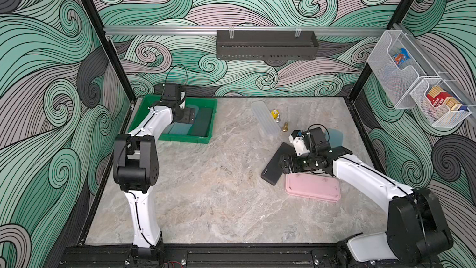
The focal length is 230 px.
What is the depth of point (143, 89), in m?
1.24
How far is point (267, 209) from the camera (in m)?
0.86
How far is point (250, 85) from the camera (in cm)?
122.8
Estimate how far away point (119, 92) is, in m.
1.15
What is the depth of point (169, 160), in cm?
99.9
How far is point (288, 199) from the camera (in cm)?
89.2
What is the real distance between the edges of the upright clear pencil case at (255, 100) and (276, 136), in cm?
23.1
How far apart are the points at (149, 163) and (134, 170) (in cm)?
4.3
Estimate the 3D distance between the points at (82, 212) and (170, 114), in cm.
53.9
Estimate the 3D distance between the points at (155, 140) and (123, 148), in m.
0.07
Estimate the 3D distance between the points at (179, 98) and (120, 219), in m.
0.49
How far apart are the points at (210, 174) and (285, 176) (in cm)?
30.4
